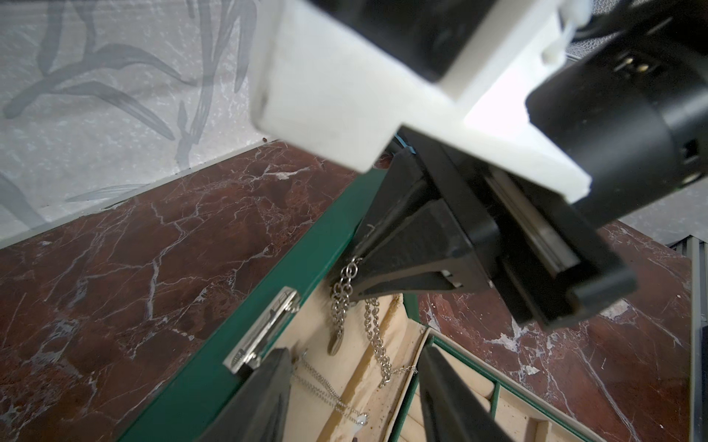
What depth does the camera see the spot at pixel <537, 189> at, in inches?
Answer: Depth: 3.0 inches.
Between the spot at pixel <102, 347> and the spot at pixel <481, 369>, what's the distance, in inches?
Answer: Around 15.4 inches, point to point.
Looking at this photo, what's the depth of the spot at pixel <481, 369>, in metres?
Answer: Its depth is about 0.236 metres.
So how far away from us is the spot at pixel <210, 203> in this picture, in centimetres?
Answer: Maybe 40.4 centimetres.
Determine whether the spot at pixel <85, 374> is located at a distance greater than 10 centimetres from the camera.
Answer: Yes.
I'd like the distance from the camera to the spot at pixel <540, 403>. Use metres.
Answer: Roughly 0.229 metres.
